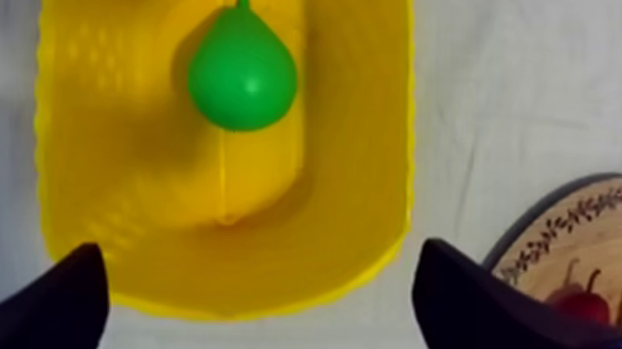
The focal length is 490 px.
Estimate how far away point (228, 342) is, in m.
0.360
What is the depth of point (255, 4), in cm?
32.9
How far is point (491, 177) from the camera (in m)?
0.356
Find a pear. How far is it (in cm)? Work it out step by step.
Location: (241, 73)
Edges: (207, 33), (274, 121)
Size in the image = √((274 − 207)² + (121 − 33)²) = 111 px
Actual size ≈ 6.6 cm
Distance from the camera = focal length × actual size ÷ size in the image = 490 × 6.6 ÷ 111 = 29.1 cm
